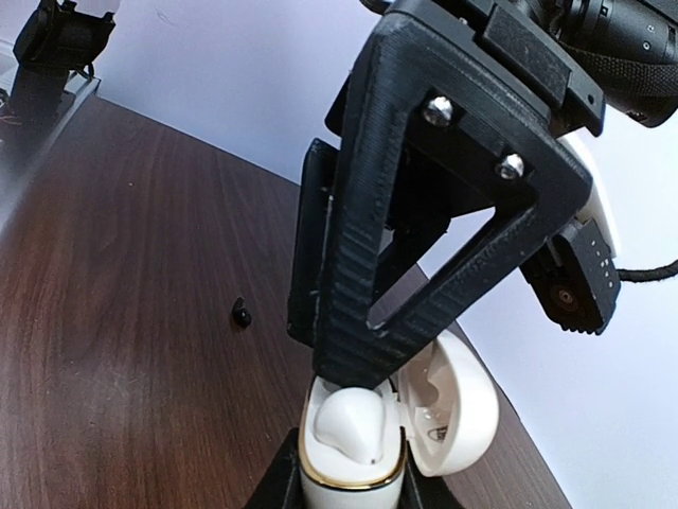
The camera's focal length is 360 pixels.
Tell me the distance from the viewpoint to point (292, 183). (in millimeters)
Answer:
653 mm.
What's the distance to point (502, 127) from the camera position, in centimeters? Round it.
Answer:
7 cm.
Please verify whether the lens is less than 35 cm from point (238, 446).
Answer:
Yes.
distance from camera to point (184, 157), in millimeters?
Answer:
458 mm.
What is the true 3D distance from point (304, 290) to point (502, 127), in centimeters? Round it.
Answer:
9 cm.
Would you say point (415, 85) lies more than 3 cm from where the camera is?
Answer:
Yes.
